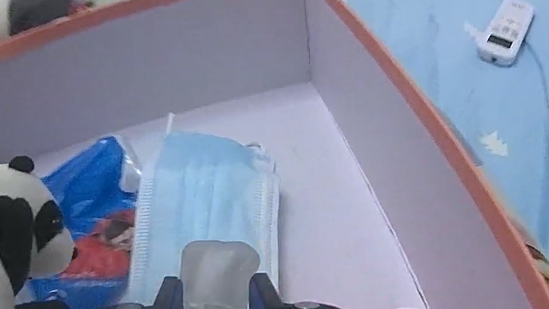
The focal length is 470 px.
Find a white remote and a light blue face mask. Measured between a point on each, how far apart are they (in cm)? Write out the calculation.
White remote: pixel (506, 30), depth: about 39.3 cm
Light blue face mask: pixel (211, 190), depth: about 30.6 cm
Offset across the image: about 34.5 cm
Depth offset = 39.3 - 30.6 = 8.7 cm
Distance = sqrt(offset across the image^2 + depth offset^2) = sqrt(34.5^2 + 8.7^2) = 35.6 cm
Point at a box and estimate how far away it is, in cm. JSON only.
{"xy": [397, 143], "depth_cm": 24.4}
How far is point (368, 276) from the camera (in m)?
0.27
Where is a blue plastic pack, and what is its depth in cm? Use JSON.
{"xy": [95, 190], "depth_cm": 31.8}
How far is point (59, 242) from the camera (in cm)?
20.1
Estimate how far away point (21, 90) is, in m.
0.35
